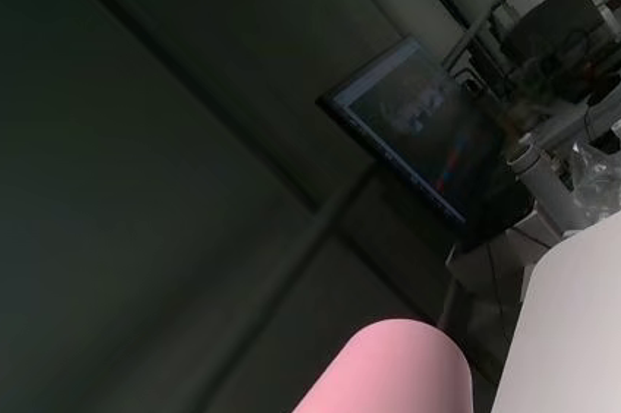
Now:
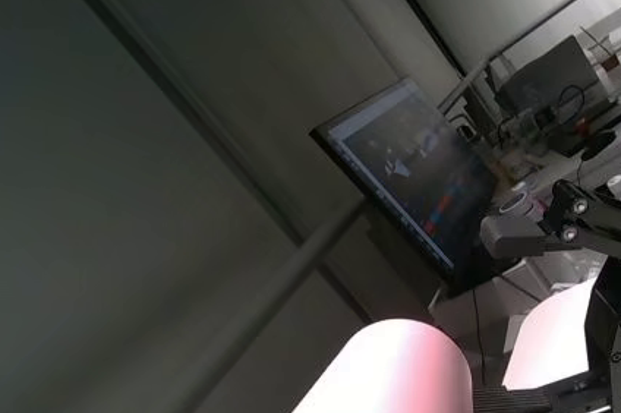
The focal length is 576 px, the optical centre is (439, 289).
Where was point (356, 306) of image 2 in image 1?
[376, 268]
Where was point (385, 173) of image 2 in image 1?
[393, 135]
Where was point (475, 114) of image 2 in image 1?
[480, 67]
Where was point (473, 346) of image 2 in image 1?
[490, 297]
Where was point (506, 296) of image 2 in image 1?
[519, 246]
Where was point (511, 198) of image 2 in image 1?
[518, 150]
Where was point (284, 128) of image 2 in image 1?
[291, 97]
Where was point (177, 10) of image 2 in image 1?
out of view
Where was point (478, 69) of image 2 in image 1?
[481, 20]
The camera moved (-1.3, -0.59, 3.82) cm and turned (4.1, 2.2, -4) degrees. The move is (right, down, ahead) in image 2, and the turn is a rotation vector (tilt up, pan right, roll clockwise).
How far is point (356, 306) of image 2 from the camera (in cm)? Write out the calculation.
In image 1: (376, 268)
Lens distortion: small
Corrected for the turn = (376, 268) rotated by (-4.1, -2.2, 4) degrees = (354, 304)
Parallax in x = 354 - 356 = -2 px, too small to triangulate
Estimated depth ≈ 146.9 cm
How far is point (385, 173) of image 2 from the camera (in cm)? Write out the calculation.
In image 1: (393, 135)
Lens distortion: small
Corrected for the turn = (393, 135) rotated by (-4.1, -2.2, 4) degrees = (381, 174)
Parallax in x = 381 - 385 = -4 px, too small to triangulate
Estimated depth ≈ 106.5 cm
